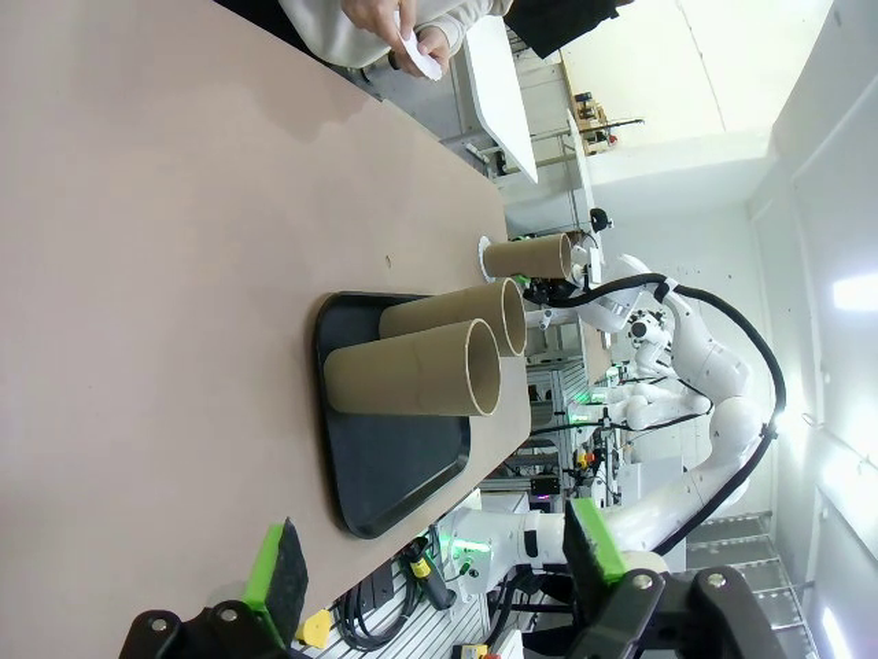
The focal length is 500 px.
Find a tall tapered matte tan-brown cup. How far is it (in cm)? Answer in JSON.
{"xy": [441, 371], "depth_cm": 41.0}
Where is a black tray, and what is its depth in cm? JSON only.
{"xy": [388, 460], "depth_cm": 57.0}
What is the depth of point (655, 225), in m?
5.19
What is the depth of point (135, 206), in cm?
30.1
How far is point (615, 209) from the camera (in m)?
4.62
